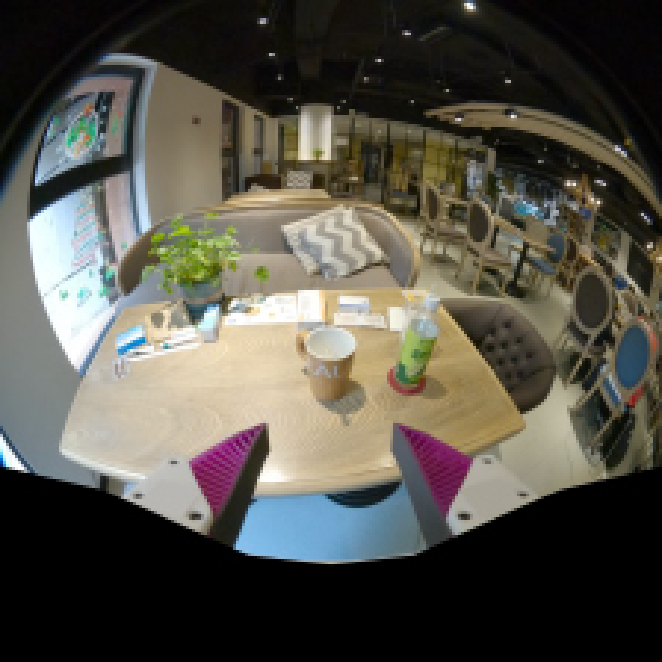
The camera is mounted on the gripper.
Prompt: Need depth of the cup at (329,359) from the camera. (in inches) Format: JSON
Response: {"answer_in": 17.0}

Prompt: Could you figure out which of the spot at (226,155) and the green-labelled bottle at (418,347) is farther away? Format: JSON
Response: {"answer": "spot at (226,155)"}

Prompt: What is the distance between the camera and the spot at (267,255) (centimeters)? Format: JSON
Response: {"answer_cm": 154.2}

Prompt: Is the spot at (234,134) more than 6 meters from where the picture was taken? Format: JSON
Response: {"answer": false}

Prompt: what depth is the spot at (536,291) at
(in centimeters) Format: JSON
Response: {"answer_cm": 289.8}

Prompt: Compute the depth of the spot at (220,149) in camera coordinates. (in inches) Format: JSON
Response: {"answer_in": 104.9}

